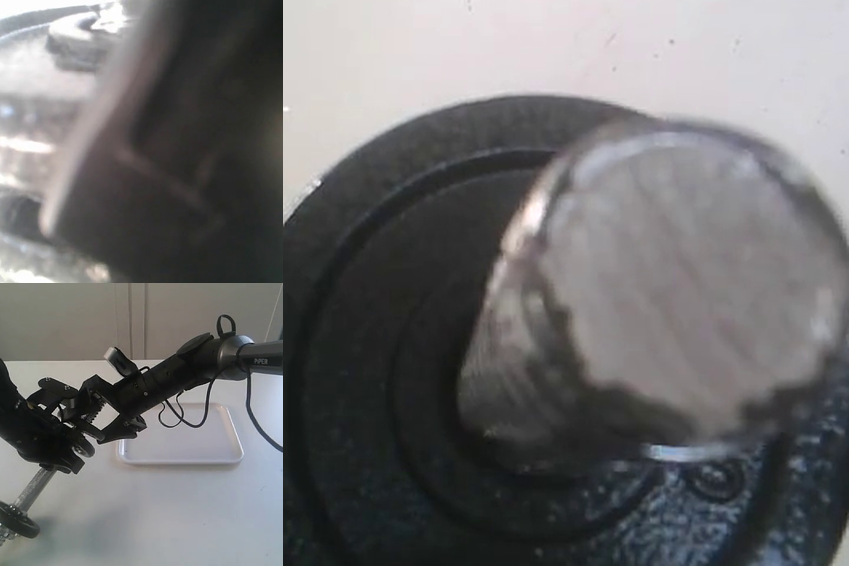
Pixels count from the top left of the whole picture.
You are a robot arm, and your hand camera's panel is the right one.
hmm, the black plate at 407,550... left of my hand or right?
Left
